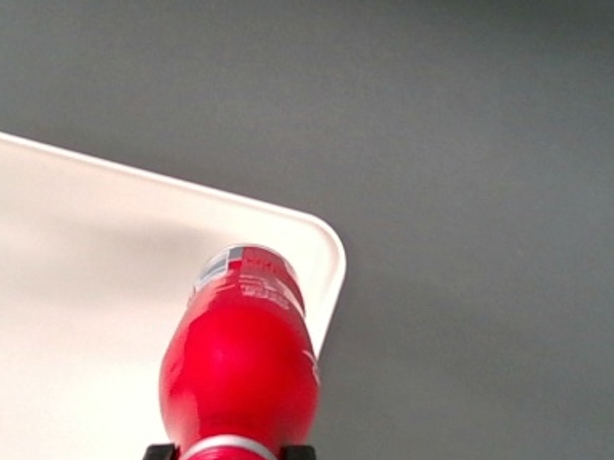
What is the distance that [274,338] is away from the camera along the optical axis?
0.184m

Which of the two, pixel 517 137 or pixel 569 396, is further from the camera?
pixel 569 396

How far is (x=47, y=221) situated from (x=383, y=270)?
22.3cm

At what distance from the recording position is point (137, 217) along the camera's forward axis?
1.287ft

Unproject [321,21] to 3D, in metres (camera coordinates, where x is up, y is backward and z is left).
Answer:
(0.125, -0.380, -0.008)

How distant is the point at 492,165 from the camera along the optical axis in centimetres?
41.0

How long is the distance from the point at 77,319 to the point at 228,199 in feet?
0.430

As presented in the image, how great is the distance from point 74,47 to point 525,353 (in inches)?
14.24

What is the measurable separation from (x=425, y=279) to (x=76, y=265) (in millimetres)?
233

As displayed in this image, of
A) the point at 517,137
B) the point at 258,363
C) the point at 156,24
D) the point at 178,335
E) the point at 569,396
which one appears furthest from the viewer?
the point at 569,396

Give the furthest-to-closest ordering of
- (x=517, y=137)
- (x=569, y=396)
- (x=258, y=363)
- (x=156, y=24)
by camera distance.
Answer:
(x=569, y=396) → (x=517, y=137) → (x=156, y=24) → (x=258, y=363)

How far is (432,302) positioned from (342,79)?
161mm

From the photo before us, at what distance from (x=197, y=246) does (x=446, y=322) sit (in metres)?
0.179

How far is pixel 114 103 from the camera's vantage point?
378 mm

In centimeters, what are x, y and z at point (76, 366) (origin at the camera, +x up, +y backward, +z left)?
(-9.4, -41.0, 15.9)

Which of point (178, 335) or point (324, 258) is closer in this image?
point (178, 335)

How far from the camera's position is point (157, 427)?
16.72 inches

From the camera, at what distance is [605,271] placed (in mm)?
434

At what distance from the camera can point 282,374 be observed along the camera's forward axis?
0.573ft

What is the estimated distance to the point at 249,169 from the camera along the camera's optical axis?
395 mm

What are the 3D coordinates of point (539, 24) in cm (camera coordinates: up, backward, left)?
(12.4, -39.3, -14.1)

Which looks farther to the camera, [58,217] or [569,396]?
[569,396]

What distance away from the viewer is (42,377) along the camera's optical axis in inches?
16.10
